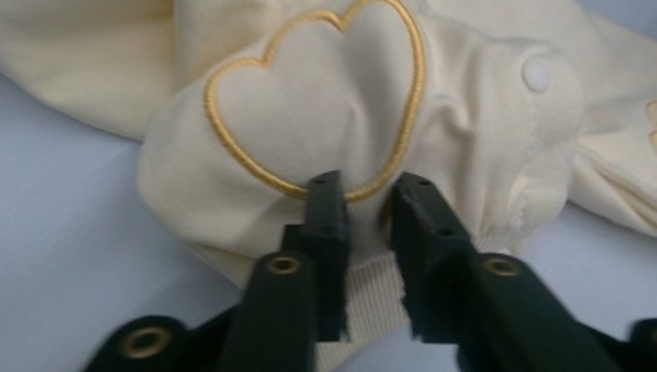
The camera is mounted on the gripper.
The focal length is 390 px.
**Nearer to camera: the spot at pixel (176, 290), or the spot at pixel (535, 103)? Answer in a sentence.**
Weighing the spot at pixel (176, 290) against the spot at pixel (535, 103) for camera distance, the nearer is the spot at pixel (535, 103).

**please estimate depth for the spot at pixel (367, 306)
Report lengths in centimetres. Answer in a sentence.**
The spot at pixel (367, 306) sits 11.5 cm from the camera.

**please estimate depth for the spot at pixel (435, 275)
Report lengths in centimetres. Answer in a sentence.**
The distance between the lens and the spot at pixel (435, 275) is 7.5 cm.

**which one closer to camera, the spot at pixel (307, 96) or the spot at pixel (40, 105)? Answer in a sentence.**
For the spot at pixel (307, 96) versus the spot at pixel (40, 105), closer to the camera is the spot at pixel (307, 96).

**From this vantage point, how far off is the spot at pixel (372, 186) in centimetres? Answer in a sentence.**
From the viewpoint of this photo, the spot at pixel (372, 186) is 10.3 cm away.

